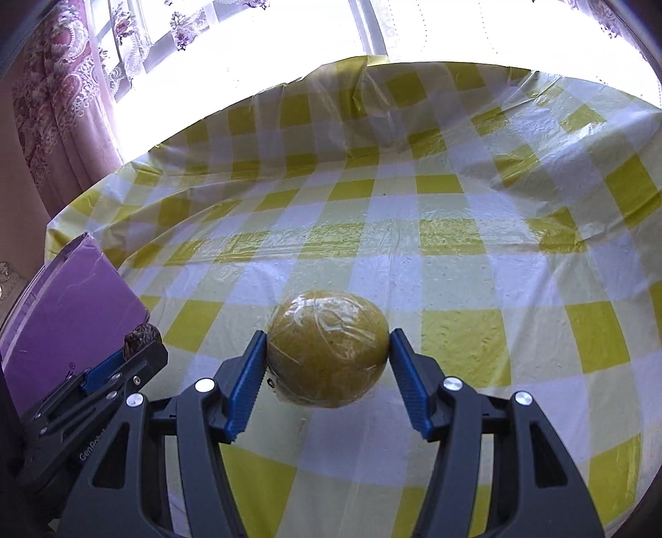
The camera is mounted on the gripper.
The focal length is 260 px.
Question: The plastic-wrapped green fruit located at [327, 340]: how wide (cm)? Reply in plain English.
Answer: Somewhere near 5.3 cm.

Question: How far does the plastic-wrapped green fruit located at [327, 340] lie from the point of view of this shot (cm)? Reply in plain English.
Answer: Somewhere near 10.0 cm.

